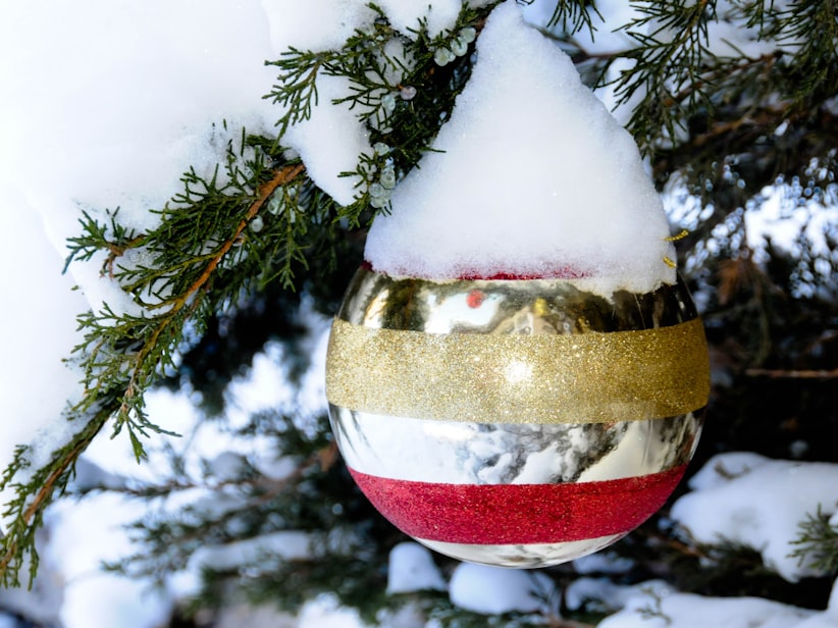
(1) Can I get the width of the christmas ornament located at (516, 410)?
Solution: 11.6 cm.
